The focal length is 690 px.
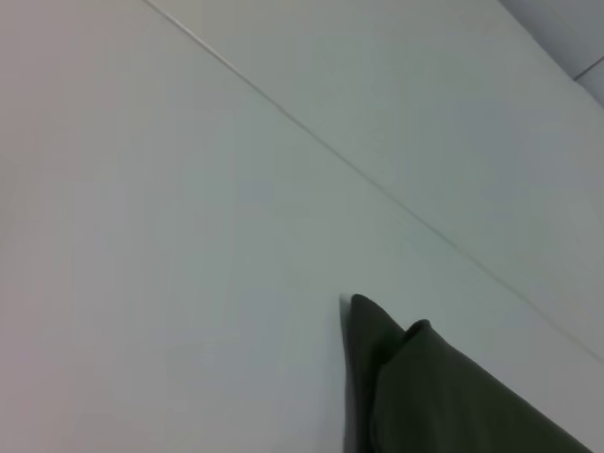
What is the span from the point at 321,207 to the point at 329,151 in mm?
48

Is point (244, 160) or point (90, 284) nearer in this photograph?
point (90, 284)

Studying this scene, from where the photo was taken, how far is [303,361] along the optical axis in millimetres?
250

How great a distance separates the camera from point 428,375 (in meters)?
0.28

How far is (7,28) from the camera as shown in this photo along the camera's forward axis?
23.9 cm

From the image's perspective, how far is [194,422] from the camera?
202 mm

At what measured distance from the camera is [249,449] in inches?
8.27

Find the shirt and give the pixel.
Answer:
(481, 429)

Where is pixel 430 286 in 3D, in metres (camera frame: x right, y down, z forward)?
(0.065, 0.031, 0.350)

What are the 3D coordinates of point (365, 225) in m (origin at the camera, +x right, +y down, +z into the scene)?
(0.031, -0.001, 0.338)

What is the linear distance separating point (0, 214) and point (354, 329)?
0.462ft

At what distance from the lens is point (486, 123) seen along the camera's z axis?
0.58 m

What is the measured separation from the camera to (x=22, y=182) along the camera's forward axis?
20.7cm

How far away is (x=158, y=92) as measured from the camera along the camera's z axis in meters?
0.28

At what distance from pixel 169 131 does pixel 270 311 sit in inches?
3.21

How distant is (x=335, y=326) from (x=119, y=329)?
0.10 m

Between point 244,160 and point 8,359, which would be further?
point 244,160

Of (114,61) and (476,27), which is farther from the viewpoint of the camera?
(476,27)
